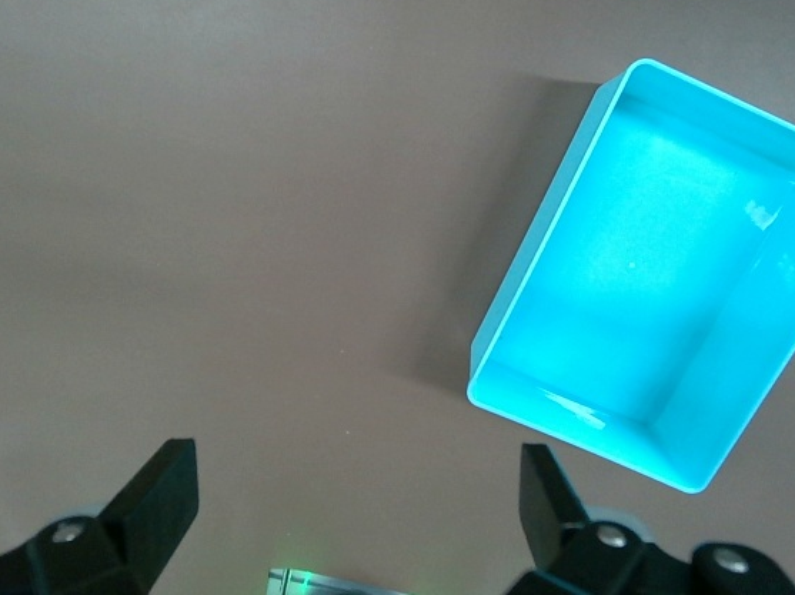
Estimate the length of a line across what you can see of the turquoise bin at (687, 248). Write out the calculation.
Physical span: about 32.2 cm
Edges: (589, 450), (757, 108)
Apparent span = sqrt((757 - 589)^2 + (450 - 108)^2) = 381 px
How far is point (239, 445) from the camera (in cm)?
62.4
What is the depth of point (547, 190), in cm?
54.9
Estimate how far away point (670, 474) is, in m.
0.517
